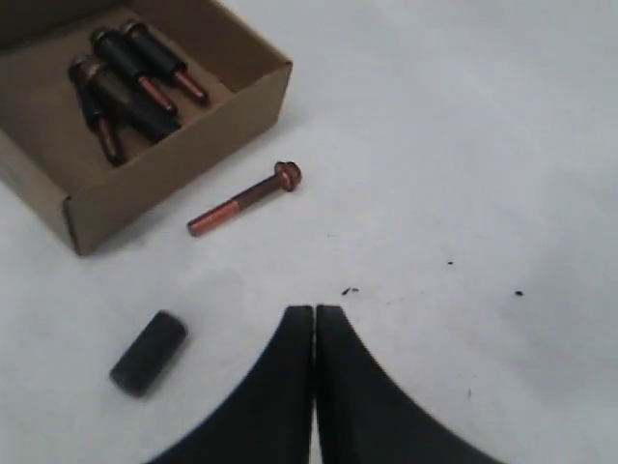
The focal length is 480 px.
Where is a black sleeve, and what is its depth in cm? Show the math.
Pixel: (148, 353)
Edge pixels: (133, 341), (166, 367)
Span in pixels = √((166 - 133)² + (367 - 341)²) = 42 px
True span ≈ 2.0 cm
Distance from the camera = focal length × true span / span in pixels = 480 × 2.0 / 42 = 22.9 cm
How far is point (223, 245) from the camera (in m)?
0.271
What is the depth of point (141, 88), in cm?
30.8
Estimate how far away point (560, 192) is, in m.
0.352
